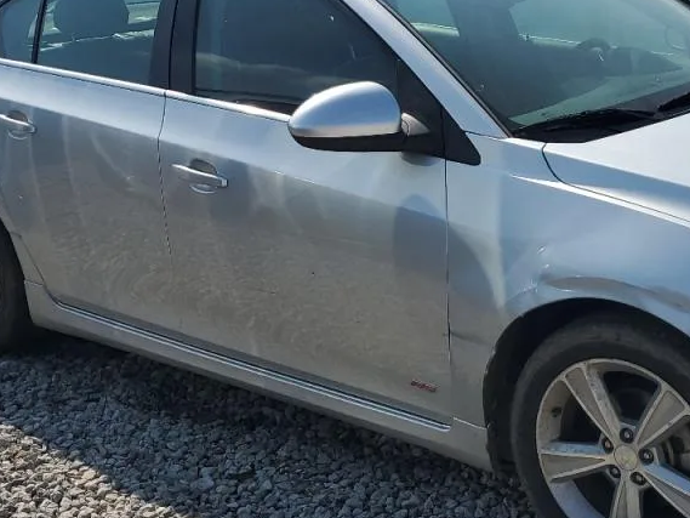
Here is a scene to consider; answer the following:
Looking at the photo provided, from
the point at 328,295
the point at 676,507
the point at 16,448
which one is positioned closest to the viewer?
the point at 676,507

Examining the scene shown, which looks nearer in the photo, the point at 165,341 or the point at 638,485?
the point at 638,485

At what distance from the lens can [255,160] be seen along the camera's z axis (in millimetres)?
4179

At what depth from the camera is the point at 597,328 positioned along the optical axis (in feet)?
11.1

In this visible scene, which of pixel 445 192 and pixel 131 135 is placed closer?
pixel 445 192

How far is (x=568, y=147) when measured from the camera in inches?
142

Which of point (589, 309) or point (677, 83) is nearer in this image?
point (589, 309)

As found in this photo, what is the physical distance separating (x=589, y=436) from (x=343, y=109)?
1085 mm

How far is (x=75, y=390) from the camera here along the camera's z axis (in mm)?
5290

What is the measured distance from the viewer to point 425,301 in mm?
3773

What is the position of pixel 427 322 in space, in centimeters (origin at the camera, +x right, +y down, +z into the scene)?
(23, 17, 378)

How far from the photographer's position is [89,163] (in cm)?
473

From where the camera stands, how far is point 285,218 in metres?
4.10

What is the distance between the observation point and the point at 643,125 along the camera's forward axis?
12.3 ft

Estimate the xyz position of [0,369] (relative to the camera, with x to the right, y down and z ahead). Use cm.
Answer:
(-131, 42, 551)

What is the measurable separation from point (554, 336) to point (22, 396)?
247 centimetres

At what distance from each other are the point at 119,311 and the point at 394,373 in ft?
4.21

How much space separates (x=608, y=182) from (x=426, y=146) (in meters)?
0.55

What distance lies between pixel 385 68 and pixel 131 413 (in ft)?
5.77

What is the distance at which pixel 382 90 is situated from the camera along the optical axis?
3749 mm

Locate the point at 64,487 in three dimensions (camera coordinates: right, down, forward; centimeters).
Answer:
(-87, 72, 449)

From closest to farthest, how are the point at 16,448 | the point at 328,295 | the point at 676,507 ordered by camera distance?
the point at 676,507, the point at 328,295, the point at 16,448

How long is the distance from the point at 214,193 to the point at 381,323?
0.73 metres
